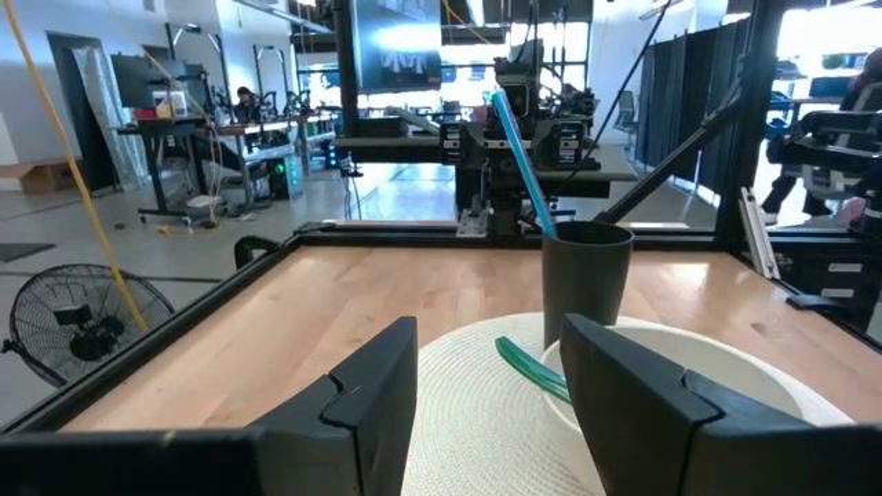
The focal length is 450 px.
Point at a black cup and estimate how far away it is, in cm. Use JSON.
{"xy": [586, 255], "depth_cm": 35.6}
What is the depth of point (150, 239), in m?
3.726
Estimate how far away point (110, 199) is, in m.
4.916
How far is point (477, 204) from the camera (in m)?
0.874
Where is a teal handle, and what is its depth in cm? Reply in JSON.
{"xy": [525, 364], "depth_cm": 28.0}
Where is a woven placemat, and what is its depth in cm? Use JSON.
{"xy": [483, 449], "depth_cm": 32.2}
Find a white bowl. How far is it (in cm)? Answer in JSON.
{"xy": [736, 369], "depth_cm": 30.2}
